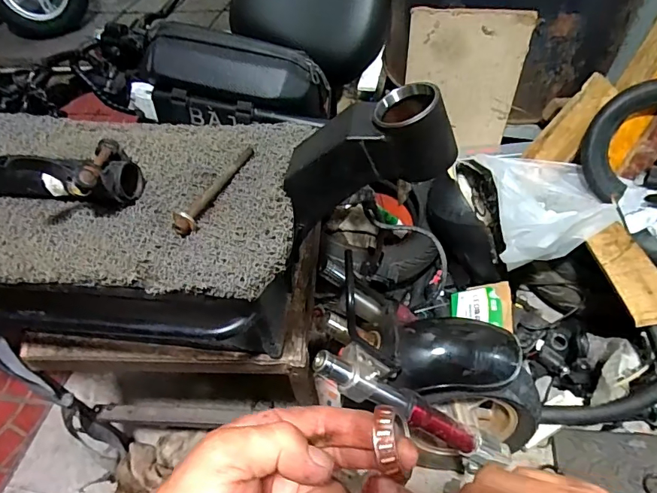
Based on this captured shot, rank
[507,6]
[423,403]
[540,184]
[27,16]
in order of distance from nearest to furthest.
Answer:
[423,403] < [507,6] < [540,184] < [27,16]

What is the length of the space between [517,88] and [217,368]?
0.83m

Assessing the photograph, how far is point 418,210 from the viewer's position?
39.71 inches

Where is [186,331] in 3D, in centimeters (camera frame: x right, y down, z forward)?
(-12.9, 7.7, 40.3)

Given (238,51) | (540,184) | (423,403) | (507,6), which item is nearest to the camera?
(423,403)

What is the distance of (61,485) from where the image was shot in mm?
760

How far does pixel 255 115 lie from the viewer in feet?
2.29

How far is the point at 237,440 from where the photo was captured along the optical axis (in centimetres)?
22.1

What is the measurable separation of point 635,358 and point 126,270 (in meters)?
0.92

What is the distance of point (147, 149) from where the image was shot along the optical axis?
466mm

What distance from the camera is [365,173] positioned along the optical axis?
0.35 m

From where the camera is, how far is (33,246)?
1.284 feet

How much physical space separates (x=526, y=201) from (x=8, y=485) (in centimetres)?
103.6

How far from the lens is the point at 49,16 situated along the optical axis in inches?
78.65

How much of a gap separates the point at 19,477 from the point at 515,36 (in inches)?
47.76

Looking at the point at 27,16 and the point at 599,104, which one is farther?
the point at 27,16

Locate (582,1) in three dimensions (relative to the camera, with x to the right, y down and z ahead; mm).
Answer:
(479, -462, 839)

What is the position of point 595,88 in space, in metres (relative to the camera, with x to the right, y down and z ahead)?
(0.526, -0.312, 0.875)

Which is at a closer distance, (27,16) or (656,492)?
(656,492)

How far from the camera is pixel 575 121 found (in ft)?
2.99

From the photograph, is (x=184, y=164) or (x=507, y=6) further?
(x=507, y=6)

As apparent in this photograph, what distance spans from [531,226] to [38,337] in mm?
793

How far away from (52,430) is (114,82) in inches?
25.70
